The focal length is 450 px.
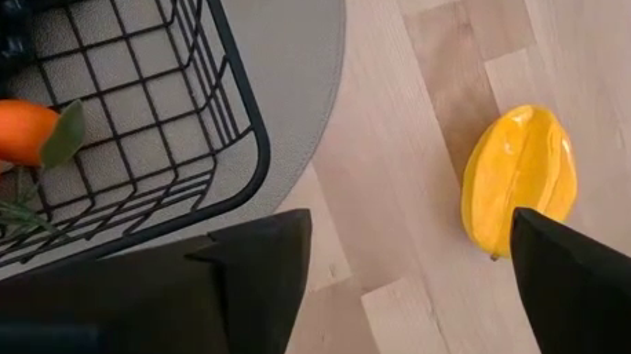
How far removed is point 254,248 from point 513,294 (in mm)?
295

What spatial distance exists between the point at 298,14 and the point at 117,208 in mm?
163

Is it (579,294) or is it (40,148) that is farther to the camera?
(40,148)

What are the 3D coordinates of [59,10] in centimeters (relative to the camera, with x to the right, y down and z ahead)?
(-15.1, -9.9, 27.7)

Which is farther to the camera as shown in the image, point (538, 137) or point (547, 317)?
point (538, 137)

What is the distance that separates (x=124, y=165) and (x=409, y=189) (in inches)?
7.24

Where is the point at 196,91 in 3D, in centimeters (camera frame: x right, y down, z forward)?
(-7.4, -5.4, 29.0)

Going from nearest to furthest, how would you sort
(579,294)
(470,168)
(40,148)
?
1. (579,294)
2. (40,148)
3. (470,168)

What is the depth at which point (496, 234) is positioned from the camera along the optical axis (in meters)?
0.268

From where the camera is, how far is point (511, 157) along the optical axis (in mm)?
266

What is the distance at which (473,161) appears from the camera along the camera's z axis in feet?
0.921

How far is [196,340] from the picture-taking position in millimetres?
62

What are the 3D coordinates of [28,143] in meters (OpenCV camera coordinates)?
(-0.142, -0.017, 0.237)

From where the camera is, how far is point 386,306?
0.311 metres

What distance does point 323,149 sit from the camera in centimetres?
30.1

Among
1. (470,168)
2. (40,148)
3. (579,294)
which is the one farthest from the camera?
(470,168)

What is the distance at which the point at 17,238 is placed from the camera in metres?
0.257

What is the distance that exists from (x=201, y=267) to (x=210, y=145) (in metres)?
0.234

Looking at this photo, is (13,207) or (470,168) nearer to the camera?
(13,207)

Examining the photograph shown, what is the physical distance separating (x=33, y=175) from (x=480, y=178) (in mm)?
267

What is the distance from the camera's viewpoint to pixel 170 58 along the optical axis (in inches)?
11.31

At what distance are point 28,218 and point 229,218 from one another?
105mm

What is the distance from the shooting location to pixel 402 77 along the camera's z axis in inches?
11.98
